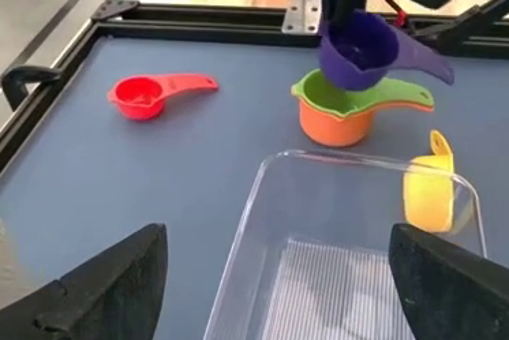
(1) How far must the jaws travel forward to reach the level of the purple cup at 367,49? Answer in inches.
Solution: 12.9 in
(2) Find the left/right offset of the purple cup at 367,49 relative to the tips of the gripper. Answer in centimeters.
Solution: 10.7 cm right
